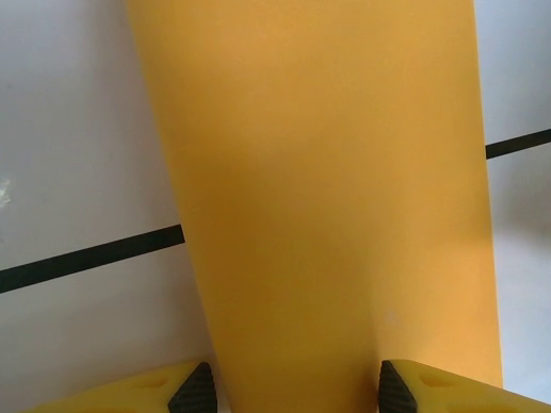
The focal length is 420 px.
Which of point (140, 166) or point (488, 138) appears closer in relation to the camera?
point (140, 166)

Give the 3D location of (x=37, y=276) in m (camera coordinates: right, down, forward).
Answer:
(-0.043, 0.013, 0.077)

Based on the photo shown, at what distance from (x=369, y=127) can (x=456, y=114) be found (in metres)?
0.03

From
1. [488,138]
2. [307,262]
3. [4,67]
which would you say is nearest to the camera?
[4,67]

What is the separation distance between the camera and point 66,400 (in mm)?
70

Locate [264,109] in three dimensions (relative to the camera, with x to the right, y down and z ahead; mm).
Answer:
(-2, -19, 85)

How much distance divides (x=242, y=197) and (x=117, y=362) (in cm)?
4.1

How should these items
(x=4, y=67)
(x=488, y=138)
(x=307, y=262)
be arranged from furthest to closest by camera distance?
1. (x=488, y=138)
2. (x=307, y=262)
3. (x=4, y=67)

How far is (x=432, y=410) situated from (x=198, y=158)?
0.197 feet

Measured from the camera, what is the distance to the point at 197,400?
8.3cm

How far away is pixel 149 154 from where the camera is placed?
8.2 cm

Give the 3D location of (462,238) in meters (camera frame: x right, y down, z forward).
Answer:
(0.052, 0.009, 0.115)

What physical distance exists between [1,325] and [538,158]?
0.14m

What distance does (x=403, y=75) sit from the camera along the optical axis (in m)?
0.10

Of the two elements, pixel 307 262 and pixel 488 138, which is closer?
pixel 307 262

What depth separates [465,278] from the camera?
117mm

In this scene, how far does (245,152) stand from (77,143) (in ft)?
0.10

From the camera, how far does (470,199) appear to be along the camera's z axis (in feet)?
0.38

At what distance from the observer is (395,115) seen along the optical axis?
0.10m

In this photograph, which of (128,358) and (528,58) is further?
(528,58)

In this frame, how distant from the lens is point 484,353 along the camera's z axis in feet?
0.41

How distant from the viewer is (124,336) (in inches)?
3.29

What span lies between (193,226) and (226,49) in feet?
0.11
